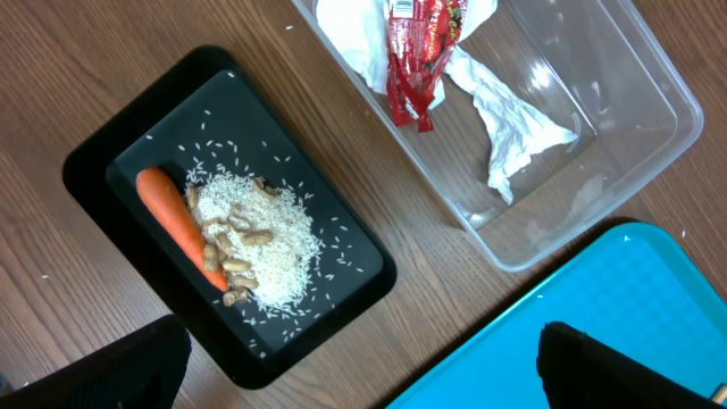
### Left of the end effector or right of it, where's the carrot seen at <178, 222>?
Left for the carrot seen at <178, 222>.

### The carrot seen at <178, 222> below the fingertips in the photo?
No.

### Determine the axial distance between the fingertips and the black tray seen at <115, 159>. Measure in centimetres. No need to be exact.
It's 27 centimetres.

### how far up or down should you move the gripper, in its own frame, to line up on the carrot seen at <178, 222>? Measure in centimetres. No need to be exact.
Move 9 centimetres down.

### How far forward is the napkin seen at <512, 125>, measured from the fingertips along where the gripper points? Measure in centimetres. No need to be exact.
Approx. 26 centimetres.

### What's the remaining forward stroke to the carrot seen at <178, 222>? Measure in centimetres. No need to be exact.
About 23 centimetres, forward only.

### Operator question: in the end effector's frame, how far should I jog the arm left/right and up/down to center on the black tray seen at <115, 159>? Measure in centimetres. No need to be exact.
It's 24 centimetres left and 4 centimetres down.

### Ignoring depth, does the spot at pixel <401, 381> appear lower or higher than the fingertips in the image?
The spot at pixel <401, 381> is lower in the image.

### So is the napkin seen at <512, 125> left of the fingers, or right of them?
Pretty sure it's right.

